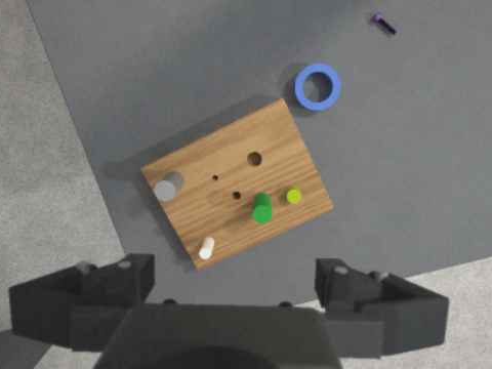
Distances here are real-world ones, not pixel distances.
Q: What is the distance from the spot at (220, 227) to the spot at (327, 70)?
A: About 20.5 cm.
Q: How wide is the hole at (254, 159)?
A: About 1.6 cm.
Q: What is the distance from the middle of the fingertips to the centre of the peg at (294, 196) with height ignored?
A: About 5.9 cm.
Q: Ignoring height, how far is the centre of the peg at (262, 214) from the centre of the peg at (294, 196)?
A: About 3.5 cm.
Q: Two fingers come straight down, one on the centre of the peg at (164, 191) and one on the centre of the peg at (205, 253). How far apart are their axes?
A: About 8.0 cm.
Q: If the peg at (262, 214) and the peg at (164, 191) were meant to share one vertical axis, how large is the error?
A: About 9.8 cm.
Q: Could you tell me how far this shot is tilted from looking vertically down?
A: About 14°.
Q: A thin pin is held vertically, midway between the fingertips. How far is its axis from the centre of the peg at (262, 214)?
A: About 4.6 cm.
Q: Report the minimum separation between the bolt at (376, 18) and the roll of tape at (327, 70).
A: About 6.5 cm.
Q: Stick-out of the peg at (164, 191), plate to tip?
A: About 4.4 cm.
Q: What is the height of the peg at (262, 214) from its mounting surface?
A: About 5.0 cm.
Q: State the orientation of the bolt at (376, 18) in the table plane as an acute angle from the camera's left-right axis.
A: About 37°.
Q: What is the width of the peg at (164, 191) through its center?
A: About 2.1 cm.
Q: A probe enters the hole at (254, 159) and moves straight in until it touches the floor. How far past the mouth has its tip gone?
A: About 1.7 cm.
